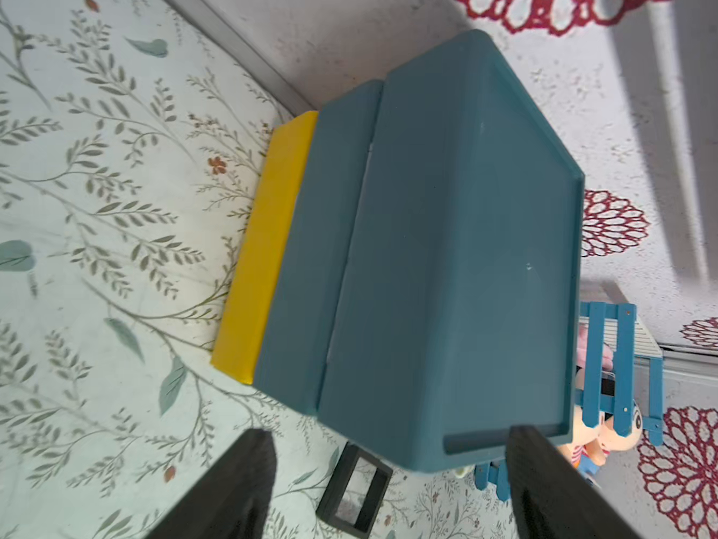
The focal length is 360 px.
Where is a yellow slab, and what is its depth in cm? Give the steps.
Position in the image: (248, 307)
Opposite edges: (230, 375), (293, 119)
Apparent size = √((293 - 230)² + (375 - 119)²) = 264 px
Physical size ≈ 18.9 cm
Distance = focal length · physical size / apparent size = 360 · 18.9 / 264 = 25.8 cm
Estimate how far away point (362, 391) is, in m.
0.17
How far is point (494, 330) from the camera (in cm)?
19.5
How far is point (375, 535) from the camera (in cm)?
40.8
